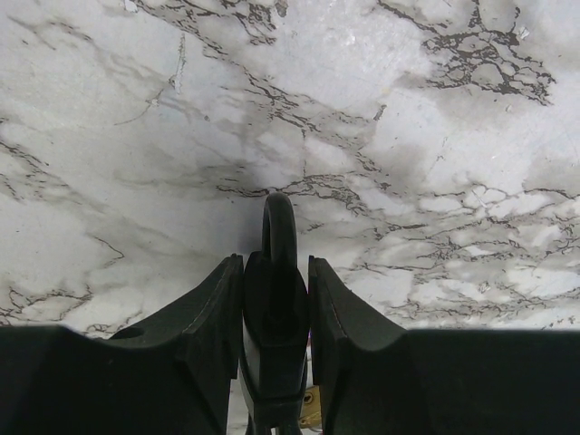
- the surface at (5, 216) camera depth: 12.8 cm
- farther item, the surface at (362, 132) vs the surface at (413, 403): The surface at (362, 132)
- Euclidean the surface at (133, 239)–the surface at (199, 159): 4.5 cm
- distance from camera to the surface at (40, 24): 9.9 cm
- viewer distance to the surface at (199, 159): 13.2 cm
